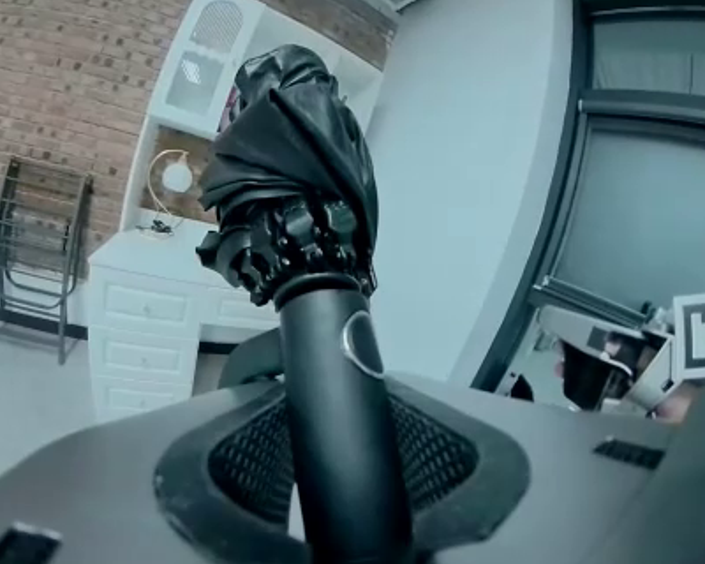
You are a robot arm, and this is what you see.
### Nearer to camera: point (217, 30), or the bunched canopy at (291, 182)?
bunched canopy at (291, 182)

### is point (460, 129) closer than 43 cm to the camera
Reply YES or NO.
NO.

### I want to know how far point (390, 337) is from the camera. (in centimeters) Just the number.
120.1

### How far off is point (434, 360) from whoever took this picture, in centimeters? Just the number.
100.6

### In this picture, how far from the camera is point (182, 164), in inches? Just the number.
38.4

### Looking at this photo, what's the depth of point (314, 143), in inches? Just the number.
3.6

